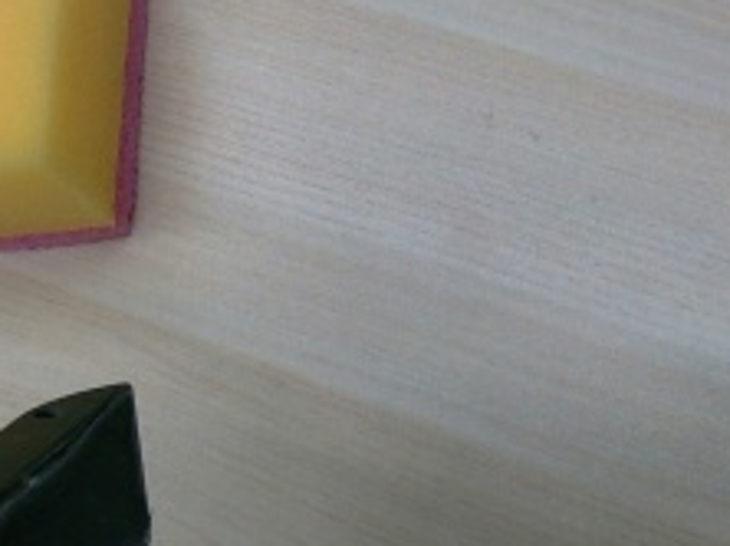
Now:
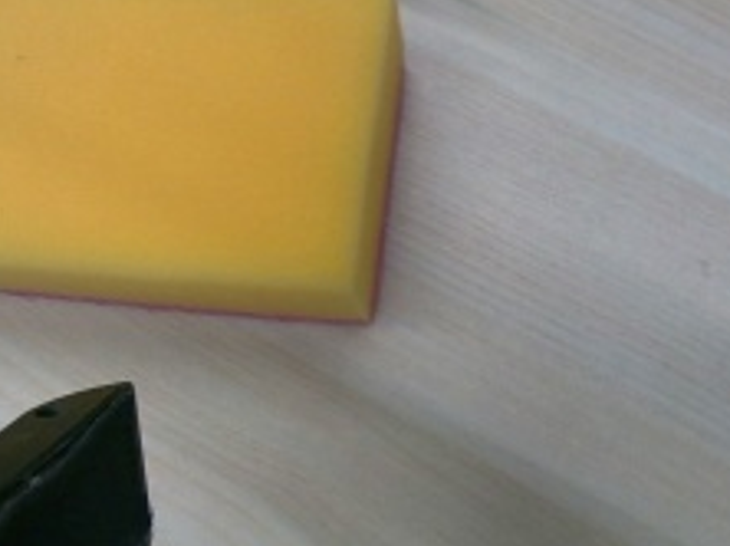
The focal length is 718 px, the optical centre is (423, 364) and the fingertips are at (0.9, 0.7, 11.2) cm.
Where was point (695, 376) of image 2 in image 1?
[491, 233]
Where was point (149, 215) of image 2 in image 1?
out of view
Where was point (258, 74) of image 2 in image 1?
out of view
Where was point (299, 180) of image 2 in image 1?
out of view
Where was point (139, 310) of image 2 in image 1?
out of view
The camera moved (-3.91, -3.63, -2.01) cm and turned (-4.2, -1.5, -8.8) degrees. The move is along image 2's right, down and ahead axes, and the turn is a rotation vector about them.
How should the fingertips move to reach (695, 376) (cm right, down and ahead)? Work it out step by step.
In image 1: (491, 233)
Lens distortion: small
Without the rotation = (491, 233) rotated by (4.2, 1.5, 8.8) degrees = (535, 191)
Shift in y = 191 − 376 = -185 px
Pixels from centre = 191 − 364 = -173 px
Depth = (focal length × move down − pixels from centre × move ahead) / shift = (718 × (-3.63) − (-173) × (-2.01)) / (-185) = (-2606.34 − 347.73) / (-185) = -2954.07 / (-185) = 16.0 cm
Right of the camera = (x − centre x) × depth / focal length = (695 − 423) × 16.0 / 718 = 6.1 cm
Down from the camera = (y − centre y) × depth / focal length = (376 − 364) × 16.0 / 718 = 0.3 cm
Offset = (right, down, depth) − fingertips = (6.1, 0.3, 16.0) − (0.9, 0.7, 11.2) = (5.2, -0.4, 4.8) cm
Between the fingers? no
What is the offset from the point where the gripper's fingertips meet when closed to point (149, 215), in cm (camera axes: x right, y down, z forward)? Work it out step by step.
In image 1: out of view, so can't triangulate
Estimated depth ≈ 13.8 cm
Right of the camera = (x − centre x) × depth / focal length = (149 − 423) × 13.8 / 718 = -5.3 cm
Down from the camera = (y − centre y) × depth / focal length = (215 − 364) × 13.8 / 718 = -2.9 cm
Offset = (right, down, depth) − fingertips = (-5.3, -2.9, 13.8) − (0.9, 0.7, 11.2) = (-6.2, -3.6, 2.6) cm
Between the fingers? no
